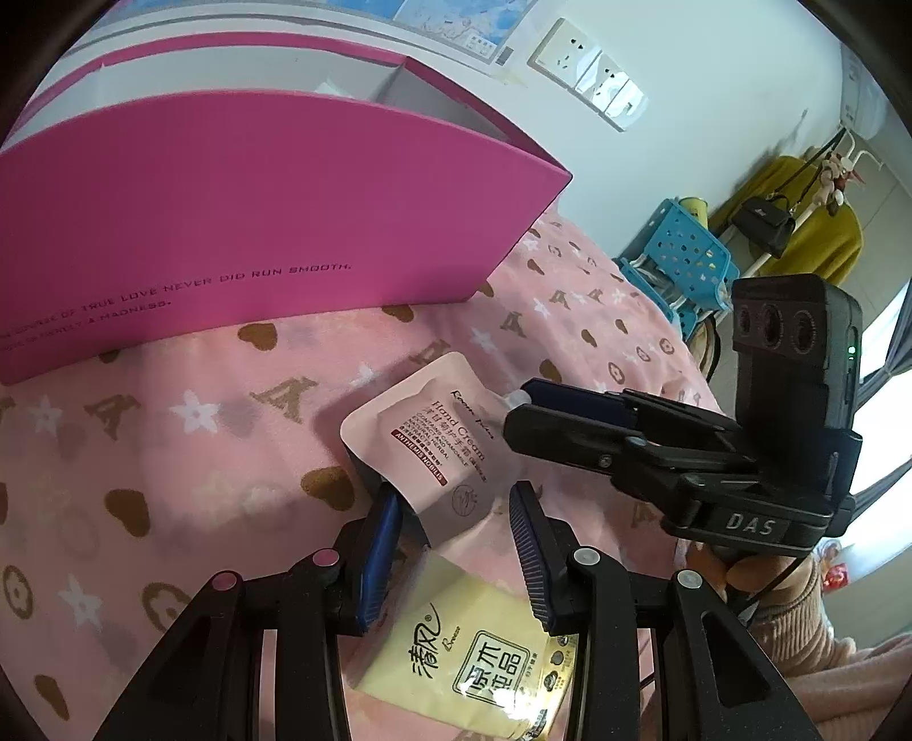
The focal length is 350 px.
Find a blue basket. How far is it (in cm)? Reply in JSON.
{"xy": [682, 251], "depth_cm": 62.6}
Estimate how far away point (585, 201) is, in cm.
52.5
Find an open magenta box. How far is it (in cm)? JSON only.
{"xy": [257, 217], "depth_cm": 8.9}
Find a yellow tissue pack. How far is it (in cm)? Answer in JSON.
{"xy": [485, 656], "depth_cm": 8.2}
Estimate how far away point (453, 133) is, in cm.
9.3
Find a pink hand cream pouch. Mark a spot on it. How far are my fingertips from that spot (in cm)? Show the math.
Where the fingertips would meet: at (456, 490), depth: about 13.1 cm
Pink hand cream pouch: at (425, 436), depth: about 13.0 cm
Ahead = object depth - fingertip depth = 13.0 - 13.1 = -0.1 cm
Right of the fingertips: about -1.1 cm
Down from the fingertips: about -2.1 cm
Distance = sqrt(ahead^2 + right^2 + down^2) = sqrt((-0.1)^2 + (-1.1)^2 + (-2.1)^2) = 2.4 cm
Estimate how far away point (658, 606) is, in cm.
6.1
